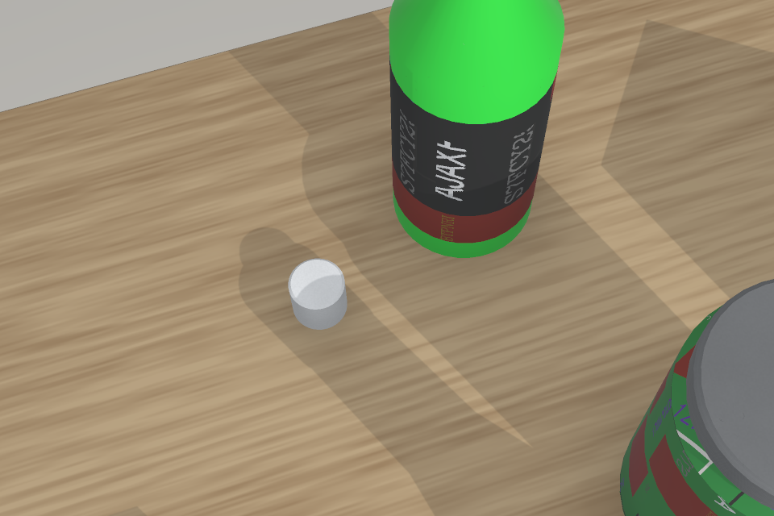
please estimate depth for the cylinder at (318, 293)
It's about 50.4 centimetres away.
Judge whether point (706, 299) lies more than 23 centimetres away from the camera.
yes
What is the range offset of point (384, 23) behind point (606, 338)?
I'd say 8.2 centimetres.
